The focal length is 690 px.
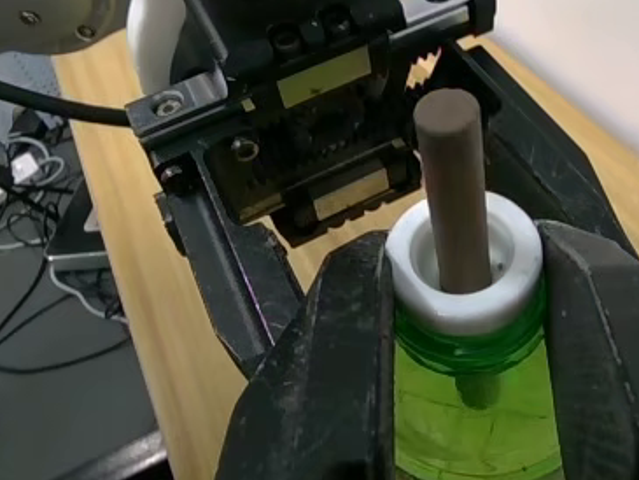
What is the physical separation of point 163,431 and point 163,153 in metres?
0.24

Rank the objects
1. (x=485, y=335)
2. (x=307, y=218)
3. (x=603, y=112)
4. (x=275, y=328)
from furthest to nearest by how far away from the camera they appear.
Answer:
(x=603, y=112) → (x=307, y=218) → (x=275, y=328) → (x=485, y=335)

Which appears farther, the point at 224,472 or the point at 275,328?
the point at 275,328

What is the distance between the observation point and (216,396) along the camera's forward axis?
0.35 meters

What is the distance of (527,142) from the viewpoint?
134mm

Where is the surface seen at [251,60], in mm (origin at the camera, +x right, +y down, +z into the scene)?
(-12, -32, 124)

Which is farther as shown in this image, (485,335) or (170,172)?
(170,172)

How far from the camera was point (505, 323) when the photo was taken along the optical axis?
85 mm

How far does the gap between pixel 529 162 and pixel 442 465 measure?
0.201ft

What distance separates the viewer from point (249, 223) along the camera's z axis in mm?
133

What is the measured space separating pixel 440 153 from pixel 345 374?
0.083 feet

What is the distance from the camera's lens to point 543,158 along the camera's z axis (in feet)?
0.43

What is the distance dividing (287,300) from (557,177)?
0.183ft

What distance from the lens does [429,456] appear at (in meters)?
0.10

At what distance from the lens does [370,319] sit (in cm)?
7.6

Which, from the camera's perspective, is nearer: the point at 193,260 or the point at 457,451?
the point at 457,451

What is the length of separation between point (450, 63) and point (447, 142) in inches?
3.23

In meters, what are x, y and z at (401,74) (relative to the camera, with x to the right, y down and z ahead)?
(0.017, -0.034, 0.140)

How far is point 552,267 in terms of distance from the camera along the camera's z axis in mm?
86

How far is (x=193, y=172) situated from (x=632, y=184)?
0.31 meters

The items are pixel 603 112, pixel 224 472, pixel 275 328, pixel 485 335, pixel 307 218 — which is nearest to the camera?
pixel 224 472

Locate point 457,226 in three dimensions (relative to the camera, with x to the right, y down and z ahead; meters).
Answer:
(0.016, -0.002, 0.081)

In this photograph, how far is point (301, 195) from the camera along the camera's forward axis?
0.15m
